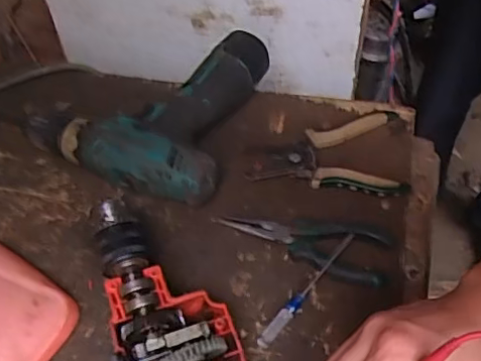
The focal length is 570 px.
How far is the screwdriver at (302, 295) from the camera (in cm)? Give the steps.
Edges: (353, 235), (259, 348)
Real size across the view ≈ 12.8 cm
Size in pixels = √((353 - 259)² + (348 - 235)²) = 147 px
Distance = focal length × real size / size in pixels = 570 × 12.8 / 147 = 49.6 cm
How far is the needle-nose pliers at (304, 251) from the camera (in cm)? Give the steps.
Edges: (224, 217), (386, 248)
Real size across the view ≈ 15.0 cm
Size in pixels = √((386 - 224)² + (248 - 217)²) = 165 px
Distance = focal length × real size / size in pixels = 570 × 15.0 / 165 = 51.8 cm
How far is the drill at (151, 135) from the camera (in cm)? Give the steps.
Edges: (36, 143), (266, 49)
Real size across the view ≈ 24.7 cm
Size in pixels = √((266 - 36)² + (143 - 49)²) = 248 px
Distance = focal length × real size / size in pixels = 570 × 24.7 / 248 = 56.8 cm
